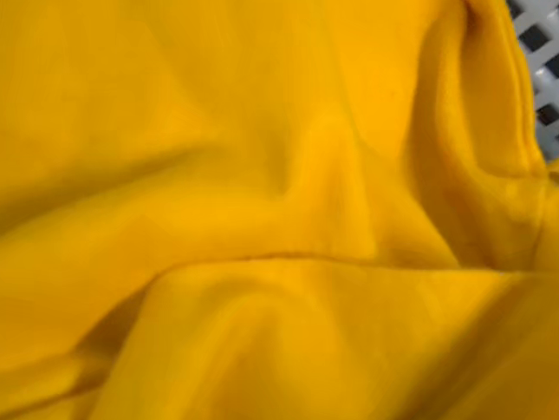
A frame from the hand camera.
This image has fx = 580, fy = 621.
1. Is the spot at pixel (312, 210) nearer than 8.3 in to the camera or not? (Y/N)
Y
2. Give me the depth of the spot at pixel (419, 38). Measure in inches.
roughly 5 in
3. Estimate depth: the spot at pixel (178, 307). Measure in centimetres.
roughly 8 cm
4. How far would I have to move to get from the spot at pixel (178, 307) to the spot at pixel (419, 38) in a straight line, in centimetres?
roughly 7 cm
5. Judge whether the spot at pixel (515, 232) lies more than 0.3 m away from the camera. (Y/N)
N
